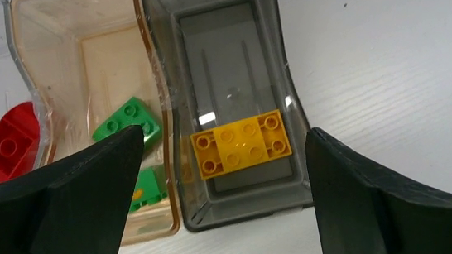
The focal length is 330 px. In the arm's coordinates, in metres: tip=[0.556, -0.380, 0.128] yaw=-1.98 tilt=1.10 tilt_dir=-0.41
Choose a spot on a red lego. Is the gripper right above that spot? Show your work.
Red lego: at (6, 157)
Going straight down, the gripper lands at: (226, 143)
Error right in the picture ≈ -0.154 m
Error up in the picture ≈ -0.009 m
Picture right, in the arm's axes = (cos(yaw), sin(yaw)) = (cos(-1.98), sin(-1.98)) = (-0.398, -0.917)
Picture up, in the arm's axes = (-sin(yaw), cos(yaw)) = (0.917, -0.398)
Move = error right * picture right + error up * picture up = -0.154 * (-0.398, -0.917) + (-0.009) * (0.917, -0.398) = (0.053, 0.145) m
Goal = tip + move = (0.556, -0.380) + (0.053, 0.145) = (0.609, -0.235) m
Length of the move = sqrt(0.053^2 + 0.145^2) = 0.154 m
Lined up (within 0.02 m)? 0.154 >= 0.02, so no
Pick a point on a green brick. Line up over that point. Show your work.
Green brick: at (151, 189)
Going straight down, the gripper lands at: (226, 143)
Error right in the picture ≈ -0.048 m
Error up in the picture ≈ -0.028 m
Picture right, in the arm's axes = (cos(yaw), sin(yaw)) = (cos(-1.98), sin(-1.98)) = (-0.398, -0.917)
Picture up, in the arm's axes = (-sin(yaw), cos(yaw)) = (0.917, -0.398)
Move = error right * picture right + error up * picture up = -0.048 * (-0.398, -0.917) + (-0.028) * (0.917, -0.398) = (-0.007, 0.055) m
Goal = tip + move = (0.556, -0.380) + (-0.007, 0.055) = (0.549, -0.325) m
Length of the move = sqrt((-0.007)^2 + 0.055^2) = 0.055 m
Lined up already (within 0.02 m)? 0.055 >= 0.02, so no
